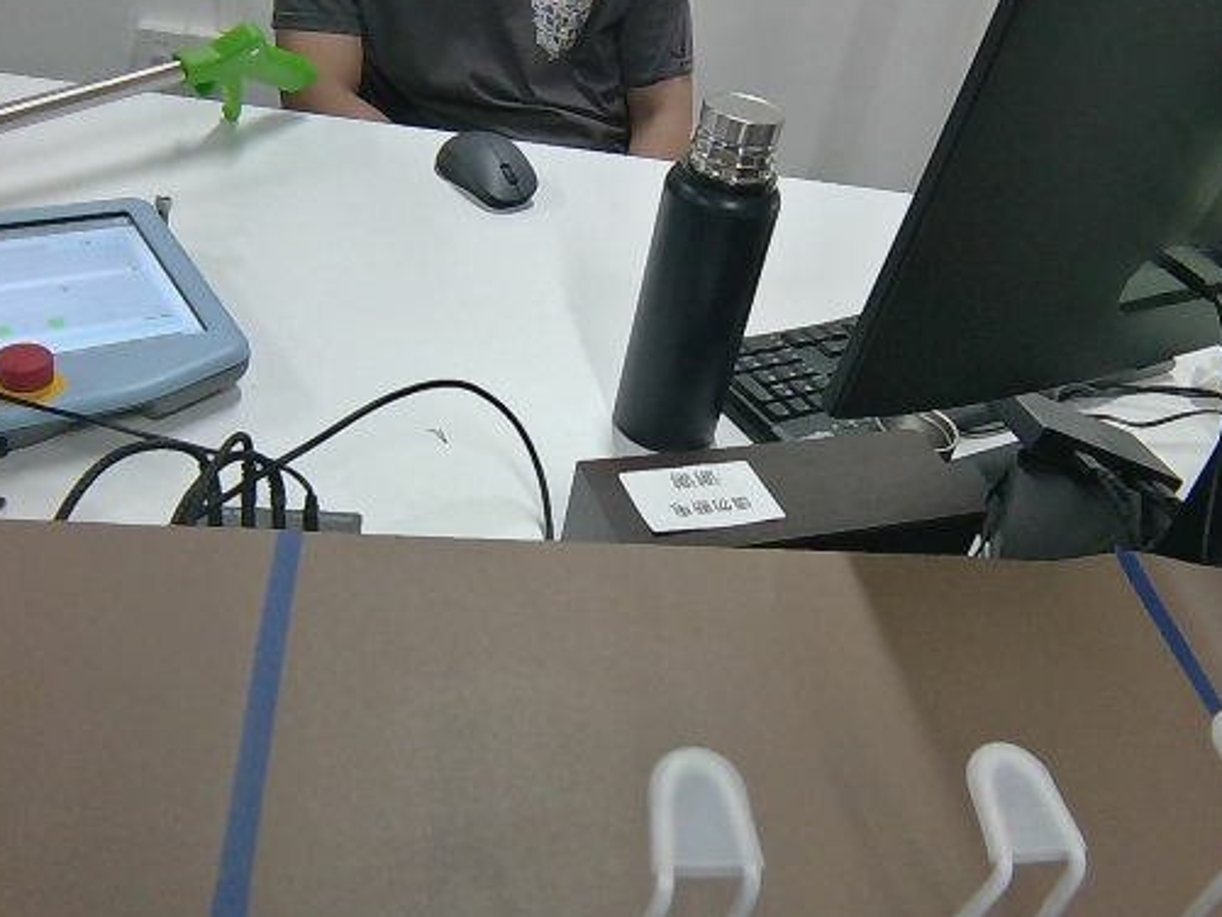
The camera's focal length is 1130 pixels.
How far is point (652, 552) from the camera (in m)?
0.505
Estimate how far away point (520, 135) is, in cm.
131.3
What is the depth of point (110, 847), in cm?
34.3
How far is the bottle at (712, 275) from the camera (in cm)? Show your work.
Real span ~ 6.8 cm
Endpoints: (646, 258), (755, 286)
Span in pixels = sqrt((755 - 646)**2 + (286 - 258)**2) = 113 px
Depth = focal length * real span / span in pixels = 1130 * 6.8 / 113 = 68.0 cm
